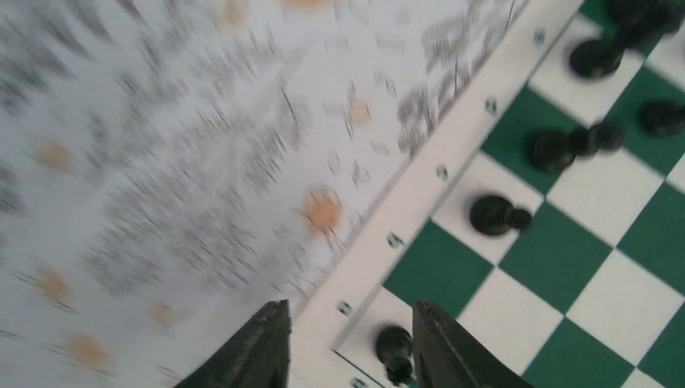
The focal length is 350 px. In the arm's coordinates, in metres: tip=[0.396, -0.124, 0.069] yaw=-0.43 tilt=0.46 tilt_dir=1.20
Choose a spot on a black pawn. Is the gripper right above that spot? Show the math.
Black pawn: pixel (495, 217)
Spot straight below the gripper: (355, 272)
Gap right in the picture ≈ 0.057 m
Gap up in the picture ≈ 0.024 m
Picture right, in the arm's axes = (cos(yaw), sin(yaw)) = (cos(-0.43), sin(-0.43)) = (0.909, -0.417)
Picture up, in the arm's axes = (-sin(yaw), cos(yaw)) = (0.417, 0.909)
Move = gap right * picture right + gap up * picture up = 0.057 * (0.909, -0.417) + 0.024 * (0.417, 0.909) = (0.062, -0.002) m
New position = tip + move = (0.396, -0.124) + (0.062, -0.002) = (0.458, -0.126) m
Length of the move = sqrt(0.062^2 + (-0.002)^2) = 0.062 m
Lined up (within 0.02 m)? 0.062 >= 0.02, so no
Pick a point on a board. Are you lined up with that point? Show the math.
Board: pixel (565, 291)
Spot straight below the gripper: (355, 272)
Gap right in the picture ≈ 0.093 m
Gap up in the picture ≈ -0.010 m
Picture right, in the arm's axes = (cos(yaw), sin(yaw)) = (cos(-0.43), sin(-0.43)) = (0.909, -0.417)
Picture up, in the arm's axes = (-sin(yaw), cos(yaw)) = (0.417, 0.909)
Move = gap right * picture right + gap up * picture up = 0.093 * (0.909, -0.417) + (-0.010) * (0.417, 0.909) = (0.080, -0.048) m
New position = tip + move = (0.396, -0.124) + (0.080, -0.048) = (0.476, -0.172) m
Length of the move = sqrt(0.080^2 + (-0.048)^2) = 0.093 m
Lined up (within 0.02 m)? 0.093 >= 0.02, so no
